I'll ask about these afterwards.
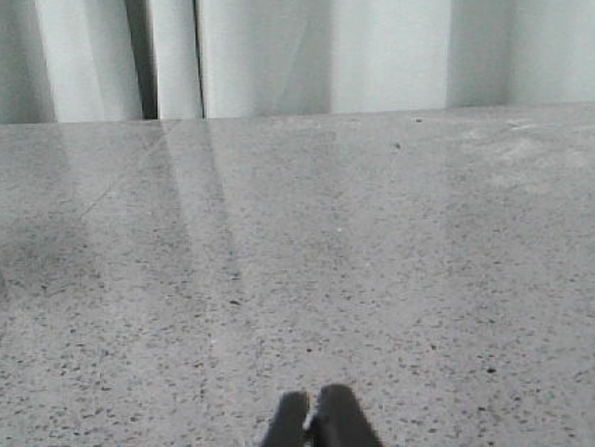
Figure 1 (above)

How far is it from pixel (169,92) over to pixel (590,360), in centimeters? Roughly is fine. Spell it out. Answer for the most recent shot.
Fifty centimetres.
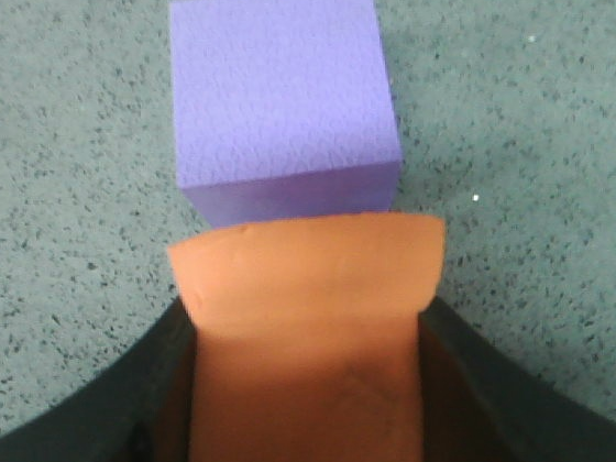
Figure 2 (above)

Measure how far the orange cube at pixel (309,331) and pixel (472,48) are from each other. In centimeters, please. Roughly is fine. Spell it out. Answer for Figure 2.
Sixteen centimetres.
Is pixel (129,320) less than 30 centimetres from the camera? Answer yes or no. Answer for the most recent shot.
Yes.
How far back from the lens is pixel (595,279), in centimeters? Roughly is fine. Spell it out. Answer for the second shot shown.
Nineteen centimetres.
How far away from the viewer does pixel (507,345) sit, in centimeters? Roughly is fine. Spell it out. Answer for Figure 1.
Twenty-nine centimetres.
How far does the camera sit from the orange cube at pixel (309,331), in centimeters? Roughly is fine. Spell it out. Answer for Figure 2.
Ten centimetres.
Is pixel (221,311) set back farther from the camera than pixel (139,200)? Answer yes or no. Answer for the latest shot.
No.
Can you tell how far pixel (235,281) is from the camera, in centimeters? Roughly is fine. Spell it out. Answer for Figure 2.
Ten centimetres.
